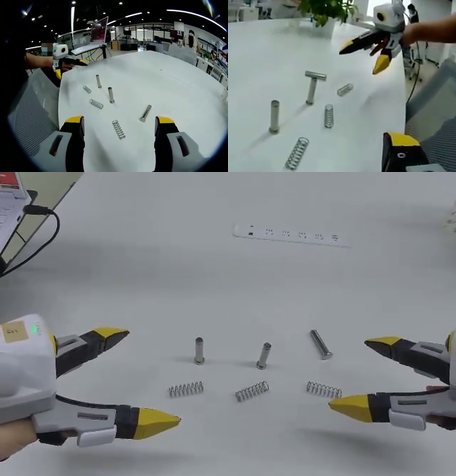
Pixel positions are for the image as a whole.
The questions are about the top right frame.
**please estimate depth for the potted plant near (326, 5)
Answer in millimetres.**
805 mm

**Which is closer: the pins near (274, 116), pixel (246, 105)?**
the pins near (274, 116)

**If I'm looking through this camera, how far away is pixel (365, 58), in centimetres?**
66.1 cm

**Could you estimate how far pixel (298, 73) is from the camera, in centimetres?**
39.8 cm

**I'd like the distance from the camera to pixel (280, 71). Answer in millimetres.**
386 mm

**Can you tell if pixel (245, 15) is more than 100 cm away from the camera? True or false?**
true

